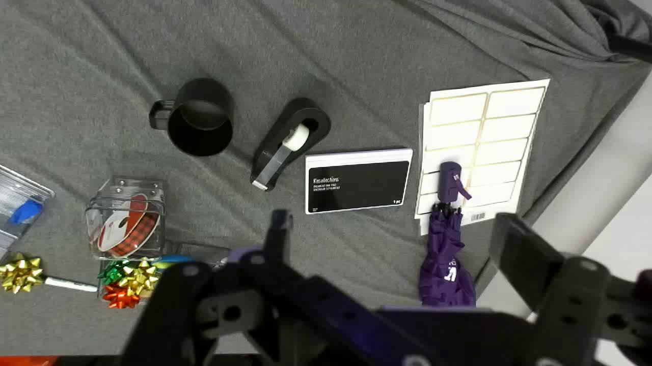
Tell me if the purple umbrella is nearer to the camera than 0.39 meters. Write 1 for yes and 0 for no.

0

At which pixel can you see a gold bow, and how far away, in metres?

(22, 273), 0.653 meters

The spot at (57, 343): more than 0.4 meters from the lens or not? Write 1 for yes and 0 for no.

1

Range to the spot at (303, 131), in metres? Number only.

0.585

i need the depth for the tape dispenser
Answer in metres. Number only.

0.592

